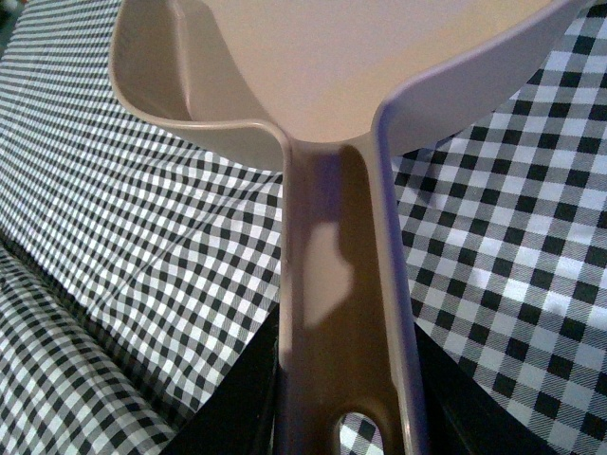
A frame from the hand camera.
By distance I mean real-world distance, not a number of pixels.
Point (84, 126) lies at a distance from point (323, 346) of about 0.654 m.
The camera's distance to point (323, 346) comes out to 0.087 m.
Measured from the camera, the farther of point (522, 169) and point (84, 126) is point (84, 126).
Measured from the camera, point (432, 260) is 0.246 m away.
